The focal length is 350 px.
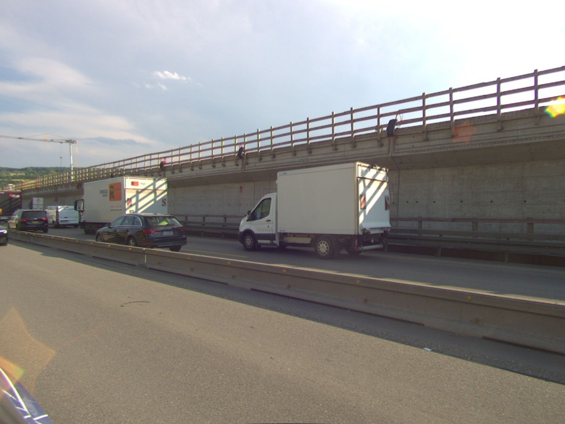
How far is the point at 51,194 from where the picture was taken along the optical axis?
5164cm

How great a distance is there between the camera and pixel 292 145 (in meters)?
19.3

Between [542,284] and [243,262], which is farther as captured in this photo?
[243,262]

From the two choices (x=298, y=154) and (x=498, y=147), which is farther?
(x=298, y=154)

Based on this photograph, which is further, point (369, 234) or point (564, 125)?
point (564, 125)

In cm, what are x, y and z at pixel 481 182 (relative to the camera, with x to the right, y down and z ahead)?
(799, -115, 1393)

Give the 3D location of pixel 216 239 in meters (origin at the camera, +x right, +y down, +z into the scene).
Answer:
(-4.00, 1.58, 21.43)

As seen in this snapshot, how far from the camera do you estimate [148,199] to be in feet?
66.7

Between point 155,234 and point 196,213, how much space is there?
16.4 m

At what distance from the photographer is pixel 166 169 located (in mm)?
28897

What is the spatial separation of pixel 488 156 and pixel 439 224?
3292mm

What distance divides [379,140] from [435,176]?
9.34 feet

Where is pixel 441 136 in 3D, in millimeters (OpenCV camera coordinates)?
(6393, -2948, 13971)

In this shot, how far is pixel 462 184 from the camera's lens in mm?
14402

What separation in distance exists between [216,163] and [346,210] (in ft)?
51.1

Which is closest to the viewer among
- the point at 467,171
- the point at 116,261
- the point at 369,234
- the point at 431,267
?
the point at 431,267

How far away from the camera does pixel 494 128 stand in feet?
41.7

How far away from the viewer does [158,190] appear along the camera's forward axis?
20779mm

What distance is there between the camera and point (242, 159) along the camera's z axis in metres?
22.3

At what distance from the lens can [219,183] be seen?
1001 inches

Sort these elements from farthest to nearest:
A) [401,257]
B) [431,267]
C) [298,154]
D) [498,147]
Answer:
[298,154], [498,147], [401,257], [431,267]

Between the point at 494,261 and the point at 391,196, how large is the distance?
3.68m

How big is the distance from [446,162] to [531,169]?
3.01 meters
